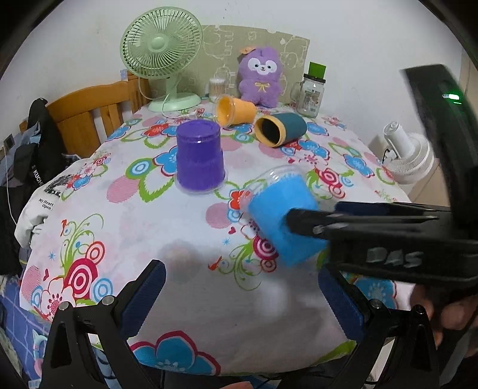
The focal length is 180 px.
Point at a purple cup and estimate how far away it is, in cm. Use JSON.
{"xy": [199, 160], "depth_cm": 20.4}
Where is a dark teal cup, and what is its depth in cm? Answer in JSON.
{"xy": [281, 129], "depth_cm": 29.7}
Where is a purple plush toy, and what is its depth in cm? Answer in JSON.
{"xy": [261, 79], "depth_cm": 45.6}
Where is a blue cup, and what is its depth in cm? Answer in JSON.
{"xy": [281, 215], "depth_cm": 15.2}
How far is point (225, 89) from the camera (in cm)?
53.9
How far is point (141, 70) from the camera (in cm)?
32.0
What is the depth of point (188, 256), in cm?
17.5
